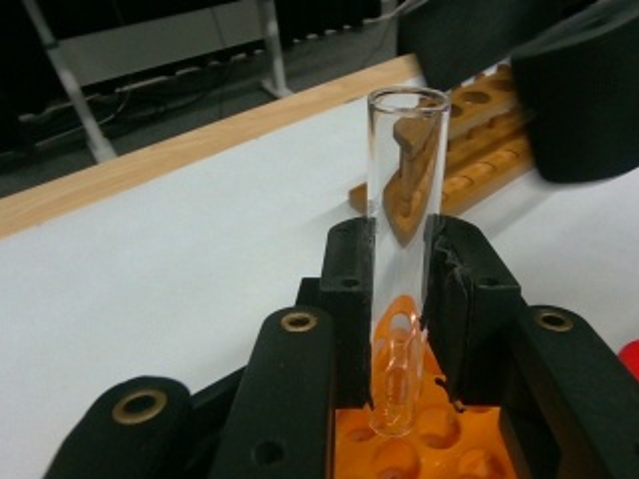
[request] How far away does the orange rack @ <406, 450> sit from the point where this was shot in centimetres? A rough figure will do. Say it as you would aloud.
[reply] sixteen centimetres
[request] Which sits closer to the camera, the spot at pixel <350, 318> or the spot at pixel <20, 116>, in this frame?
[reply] the spot at pixel <350, 318>
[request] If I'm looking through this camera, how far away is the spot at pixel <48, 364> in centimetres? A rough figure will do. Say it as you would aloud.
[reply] twenty-seven centimetres
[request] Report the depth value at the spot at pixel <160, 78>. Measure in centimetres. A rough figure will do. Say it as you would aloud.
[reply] two hundred twelve centimetres
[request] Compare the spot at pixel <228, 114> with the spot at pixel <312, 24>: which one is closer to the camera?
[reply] the spot at pixel <228, 114>
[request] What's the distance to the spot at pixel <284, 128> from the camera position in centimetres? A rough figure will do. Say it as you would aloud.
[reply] forty-five centimetres
